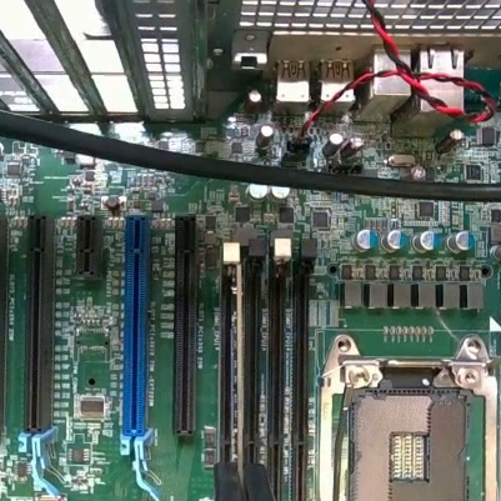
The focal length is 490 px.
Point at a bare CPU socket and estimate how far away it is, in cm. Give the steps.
Pixel: (410, 452)
Edge pixels: (350, 457), (465, 458)
Span in the image = √((465 − 350)² + (458 − 457)²) = 115 px
Physical span ≈ 4.9 cm
Depth = focal length × physical span ÷ span in the image = 490 × 4.9 ÷ 115 = 20.9 cm
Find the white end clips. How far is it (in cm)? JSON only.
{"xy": [231, 251], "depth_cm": 19.1}
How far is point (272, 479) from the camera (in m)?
0.205
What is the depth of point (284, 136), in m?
0.211
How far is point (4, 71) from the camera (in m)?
0.174
